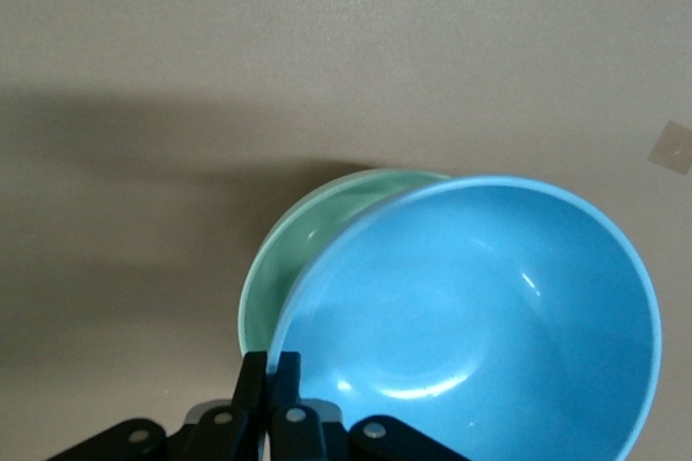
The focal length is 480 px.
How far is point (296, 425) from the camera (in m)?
0.113
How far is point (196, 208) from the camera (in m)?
0.240
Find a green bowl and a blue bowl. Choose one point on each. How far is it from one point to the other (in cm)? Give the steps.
Green bowl: at (311, 224), depth ≈ 19.7 cm
Blue bowl: at (483, 311), depth ≈ 18.2 cm
Offset across the image ≈ 7.3 cm
Depth offset = 19.7 − 18.2 = 1.5 cm
Distance = √(offset across the image² + depth offset²) = √(7.3² + 1.5²) = 7.5 cm
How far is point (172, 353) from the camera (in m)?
0.264
